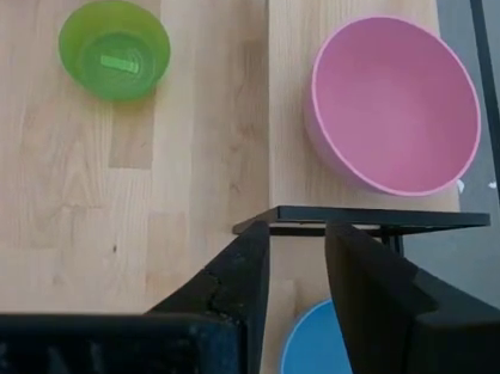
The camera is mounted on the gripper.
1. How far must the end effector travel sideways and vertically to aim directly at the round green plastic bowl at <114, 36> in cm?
left: 18.3, up: 4.3
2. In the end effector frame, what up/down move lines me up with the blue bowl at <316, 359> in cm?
down: 30.1
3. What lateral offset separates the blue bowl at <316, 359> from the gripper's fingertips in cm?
right: 5.9
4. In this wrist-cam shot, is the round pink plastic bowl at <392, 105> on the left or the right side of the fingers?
right
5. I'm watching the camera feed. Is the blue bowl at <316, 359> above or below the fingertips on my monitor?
below
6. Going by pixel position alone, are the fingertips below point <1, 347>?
no
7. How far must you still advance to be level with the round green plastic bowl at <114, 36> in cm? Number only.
40.3
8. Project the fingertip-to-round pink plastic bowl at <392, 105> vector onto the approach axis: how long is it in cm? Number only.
26.3
